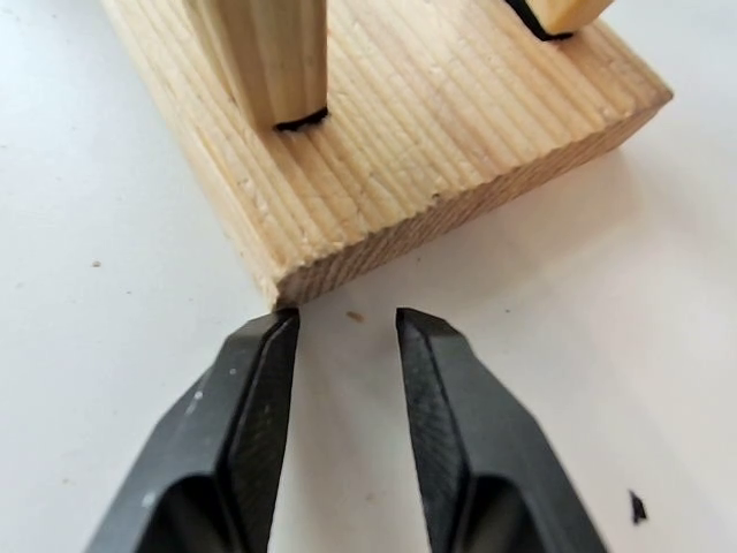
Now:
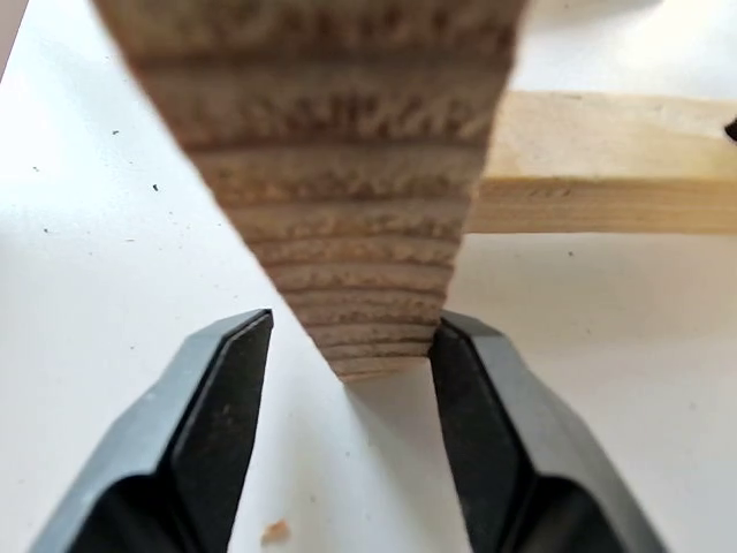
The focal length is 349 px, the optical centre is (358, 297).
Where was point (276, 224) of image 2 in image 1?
moved
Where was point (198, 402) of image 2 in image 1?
on the gripper
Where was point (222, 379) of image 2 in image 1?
on the gripper
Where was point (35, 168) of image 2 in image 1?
out of view
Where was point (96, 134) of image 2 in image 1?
out of view
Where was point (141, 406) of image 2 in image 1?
on the gripper
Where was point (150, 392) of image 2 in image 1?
on the gripper
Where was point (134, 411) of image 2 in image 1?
on the gripper
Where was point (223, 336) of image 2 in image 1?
on the gripper
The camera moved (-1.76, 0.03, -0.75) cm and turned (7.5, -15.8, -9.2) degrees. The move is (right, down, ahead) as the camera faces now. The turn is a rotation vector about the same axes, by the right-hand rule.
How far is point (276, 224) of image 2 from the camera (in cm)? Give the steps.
In image 1: it moved, so can't triangulate
Estimated depth ≈ 4.7 cm
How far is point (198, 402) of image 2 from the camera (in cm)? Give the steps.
In image 1: it moves with the camera, so can't triangulate
Estimated depth ≈ 6.0 cm
